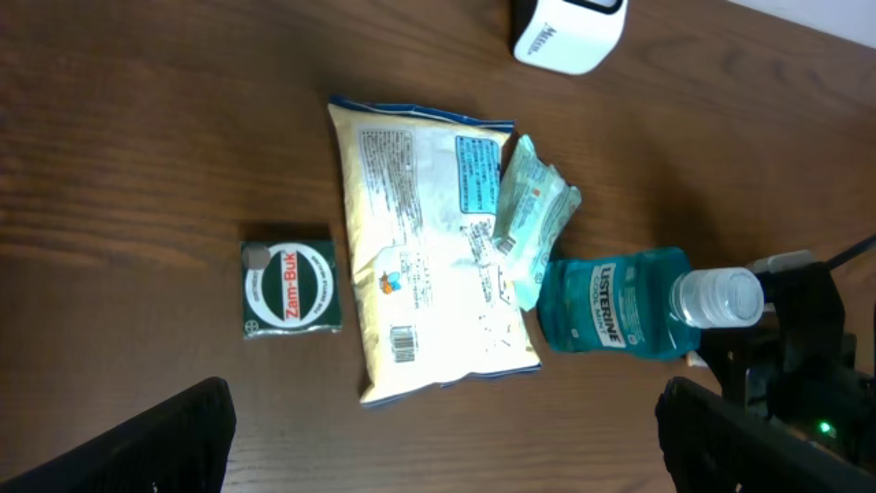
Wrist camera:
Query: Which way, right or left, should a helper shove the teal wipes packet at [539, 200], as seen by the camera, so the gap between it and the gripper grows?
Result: right
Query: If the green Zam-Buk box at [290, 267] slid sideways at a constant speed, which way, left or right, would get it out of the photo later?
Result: right
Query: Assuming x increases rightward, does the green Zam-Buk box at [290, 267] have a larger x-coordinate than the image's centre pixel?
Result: no
